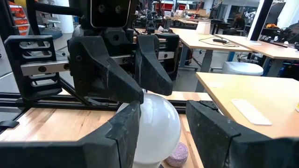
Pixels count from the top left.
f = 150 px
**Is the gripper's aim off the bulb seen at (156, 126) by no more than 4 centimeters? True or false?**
True

